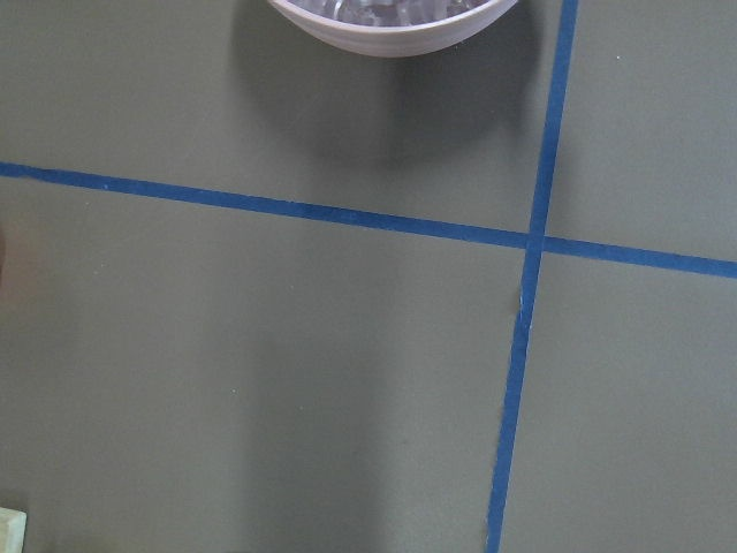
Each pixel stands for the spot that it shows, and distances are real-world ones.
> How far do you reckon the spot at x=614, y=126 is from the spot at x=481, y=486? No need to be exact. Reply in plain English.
~24 centimetres
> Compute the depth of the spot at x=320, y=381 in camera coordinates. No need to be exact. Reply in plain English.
Looks like 35 centimetres.
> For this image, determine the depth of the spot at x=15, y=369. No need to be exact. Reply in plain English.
36 centimetres or so.
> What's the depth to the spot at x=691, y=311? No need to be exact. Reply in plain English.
Roughly 33 centimetres.
